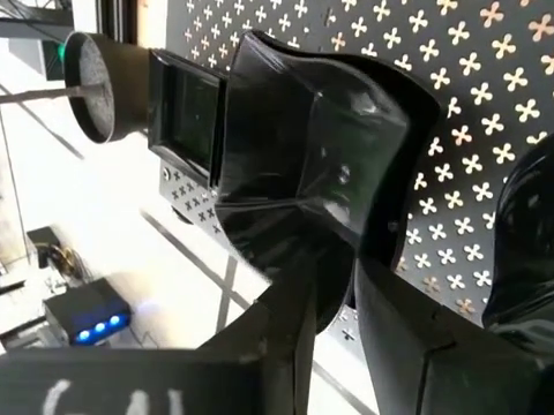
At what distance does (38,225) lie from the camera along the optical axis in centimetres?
420.6

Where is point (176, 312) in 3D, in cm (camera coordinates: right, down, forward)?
(-68.3, 72.4, 261.0)

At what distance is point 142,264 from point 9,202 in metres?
2.896

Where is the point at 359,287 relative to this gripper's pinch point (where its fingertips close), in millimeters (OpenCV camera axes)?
(3, 1, -12)

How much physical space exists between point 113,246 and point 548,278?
319.3 centimetres

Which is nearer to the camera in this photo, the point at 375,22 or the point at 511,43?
the point at 511,43

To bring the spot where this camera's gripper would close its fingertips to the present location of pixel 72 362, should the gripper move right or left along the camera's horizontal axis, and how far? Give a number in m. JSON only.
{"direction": "left", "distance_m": 0.038}

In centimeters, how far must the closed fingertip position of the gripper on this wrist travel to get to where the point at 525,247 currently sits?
5.9

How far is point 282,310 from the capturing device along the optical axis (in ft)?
0.231

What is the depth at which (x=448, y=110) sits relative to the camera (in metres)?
0.133

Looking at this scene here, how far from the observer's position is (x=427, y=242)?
0.155 m

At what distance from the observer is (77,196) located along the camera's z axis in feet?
10.451

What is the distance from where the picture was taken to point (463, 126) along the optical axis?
0.131 meters

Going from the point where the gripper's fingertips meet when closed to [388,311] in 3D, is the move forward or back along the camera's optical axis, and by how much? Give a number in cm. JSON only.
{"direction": "back", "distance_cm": 3.4}

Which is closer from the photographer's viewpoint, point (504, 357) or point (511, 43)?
point (504, 357)

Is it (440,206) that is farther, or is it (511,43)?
(440,206)

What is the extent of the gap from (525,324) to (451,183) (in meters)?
0.056

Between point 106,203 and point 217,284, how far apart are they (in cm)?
124.4

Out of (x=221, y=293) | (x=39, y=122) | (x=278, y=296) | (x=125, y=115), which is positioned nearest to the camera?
(x=278, y=296)

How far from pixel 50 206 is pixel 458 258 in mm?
4255

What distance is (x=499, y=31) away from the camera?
11.5cm

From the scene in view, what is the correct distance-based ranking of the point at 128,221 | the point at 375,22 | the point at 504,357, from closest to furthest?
the point at 504,357 → the point at 375,22 → the point at 128,221

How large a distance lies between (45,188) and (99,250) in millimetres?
998

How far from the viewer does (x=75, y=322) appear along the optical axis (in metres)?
3.021

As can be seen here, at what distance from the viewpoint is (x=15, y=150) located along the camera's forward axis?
3951 mm

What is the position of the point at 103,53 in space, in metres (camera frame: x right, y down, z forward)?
(-0.172, -0.154, 0.387)

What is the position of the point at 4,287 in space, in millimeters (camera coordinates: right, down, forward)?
(-2597, 769, 3758)
